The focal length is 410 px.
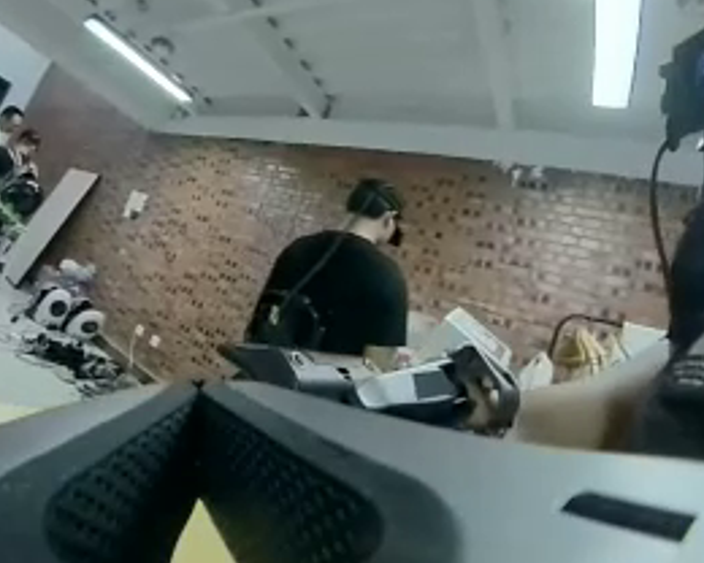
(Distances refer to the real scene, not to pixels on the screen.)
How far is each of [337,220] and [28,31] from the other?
131.38 inches

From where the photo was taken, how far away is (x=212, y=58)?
3.08m

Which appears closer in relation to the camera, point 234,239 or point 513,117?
point 513,117

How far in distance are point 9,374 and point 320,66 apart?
3118mm

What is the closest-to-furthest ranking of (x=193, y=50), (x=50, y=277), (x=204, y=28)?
(x=204, y=28) → (x=193, y=50) → (x=50, y=277)

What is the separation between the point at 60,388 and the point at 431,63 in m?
3.29

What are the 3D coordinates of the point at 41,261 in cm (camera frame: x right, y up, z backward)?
(-376.7, 7.7, -413.3)

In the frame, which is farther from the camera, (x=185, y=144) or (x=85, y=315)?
(x=185, y=144)

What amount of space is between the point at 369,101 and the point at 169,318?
253.3 cm

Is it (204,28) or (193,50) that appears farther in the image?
(193,50)

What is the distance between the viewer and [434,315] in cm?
268.0

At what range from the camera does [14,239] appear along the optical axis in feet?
13.29

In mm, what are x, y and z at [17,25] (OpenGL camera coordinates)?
(-2900, 2274, -2339)

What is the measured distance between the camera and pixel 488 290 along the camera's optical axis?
102.44 inches

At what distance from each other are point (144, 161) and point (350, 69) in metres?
2.67

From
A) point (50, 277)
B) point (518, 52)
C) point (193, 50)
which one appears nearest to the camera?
point (518, 52)

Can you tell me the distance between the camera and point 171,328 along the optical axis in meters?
3.34

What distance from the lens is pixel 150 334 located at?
3399 millimetres

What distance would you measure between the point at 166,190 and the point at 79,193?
153.6 cm

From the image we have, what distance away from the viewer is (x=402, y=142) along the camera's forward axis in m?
3.02

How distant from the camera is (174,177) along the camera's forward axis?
3.82m

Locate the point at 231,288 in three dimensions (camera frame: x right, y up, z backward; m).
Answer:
(-0.942, -0.076, -3.240)

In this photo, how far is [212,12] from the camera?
7.978ft
